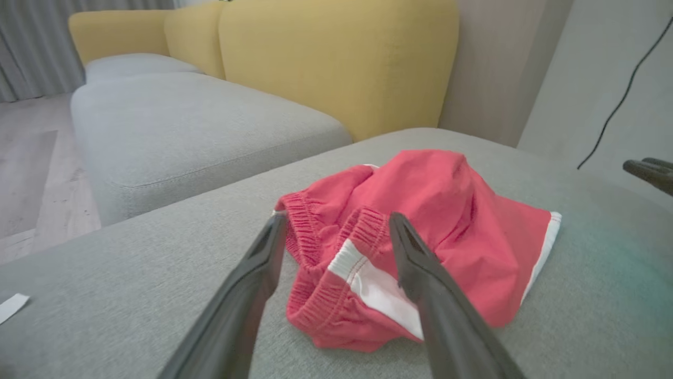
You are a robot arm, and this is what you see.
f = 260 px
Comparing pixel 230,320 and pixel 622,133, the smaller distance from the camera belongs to pixel 230,320.
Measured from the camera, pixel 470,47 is seventy-one centimetres away.
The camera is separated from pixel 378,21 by fifty-eight centimetres.
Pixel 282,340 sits sixteen centimetres from the camera.
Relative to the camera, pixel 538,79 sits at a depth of seventy-five centimetres.
